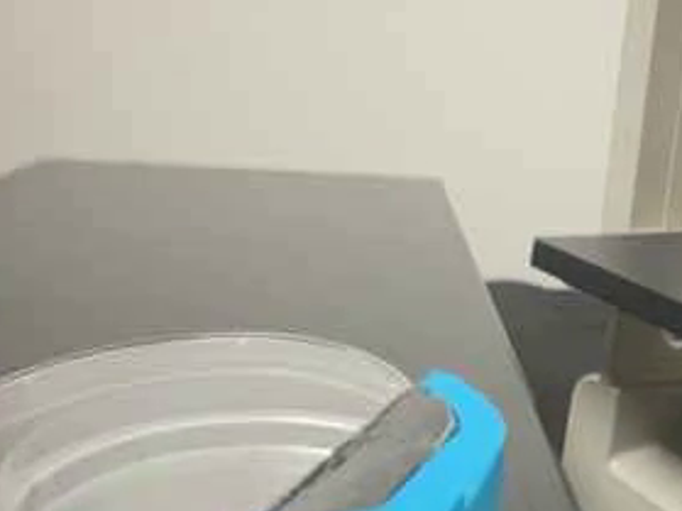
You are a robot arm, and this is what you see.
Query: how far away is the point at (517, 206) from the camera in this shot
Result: Close to 85.9 centimetres.
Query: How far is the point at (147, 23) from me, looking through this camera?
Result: Around 86.8 centimetres.
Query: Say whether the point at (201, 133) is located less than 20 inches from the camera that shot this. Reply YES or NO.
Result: NO
